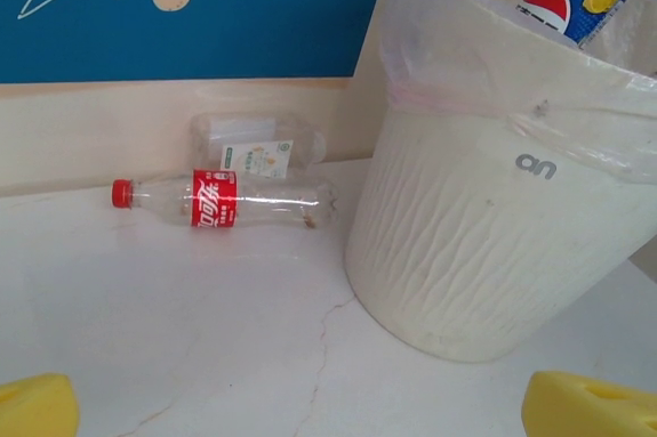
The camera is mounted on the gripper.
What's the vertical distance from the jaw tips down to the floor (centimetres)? 27
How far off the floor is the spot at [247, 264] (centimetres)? 0
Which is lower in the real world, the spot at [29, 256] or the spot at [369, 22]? spot at [29, 256]
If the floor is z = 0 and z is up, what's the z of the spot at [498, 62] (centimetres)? 28
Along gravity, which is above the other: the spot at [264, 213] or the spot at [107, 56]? spot at [107, 56]
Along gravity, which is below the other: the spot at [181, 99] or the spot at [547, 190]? spot at [181, 99]
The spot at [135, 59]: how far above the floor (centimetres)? 15
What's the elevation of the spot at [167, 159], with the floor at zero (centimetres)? 2
